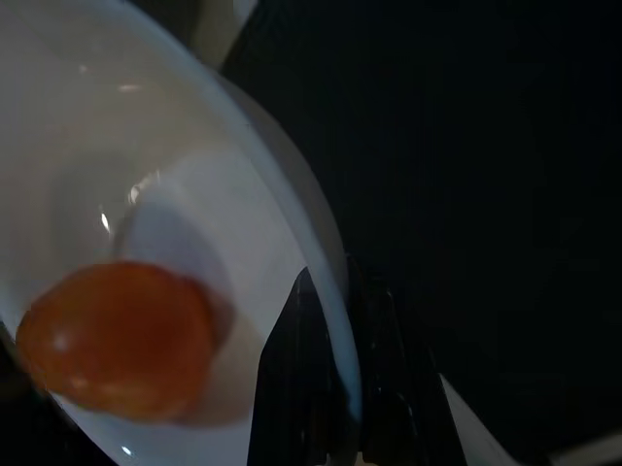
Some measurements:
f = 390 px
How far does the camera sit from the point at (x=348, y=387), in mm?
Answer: Seen from the camera, the point at (x=348, y=387) lies at a depth of 66 mm.
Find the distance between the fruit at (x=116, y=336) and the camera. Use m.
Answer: The fruit at (x=116, y=336) has a depth from the camera of 0.11 m.
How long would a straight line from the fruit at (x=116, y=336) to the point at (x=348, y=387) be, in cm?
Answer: The fruit at (x=116, y=336) and the point at (x=348, y=387) sit about 8 cm from each other.
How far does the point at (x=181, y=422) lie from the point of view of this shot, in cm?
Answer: In this image, the depth of the point at (x=181, y=422) is roughly 13 cm.
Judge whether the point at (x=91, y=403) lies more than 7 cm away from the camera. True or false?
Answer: True
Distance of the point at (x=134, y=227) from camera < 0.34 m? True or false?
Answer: True
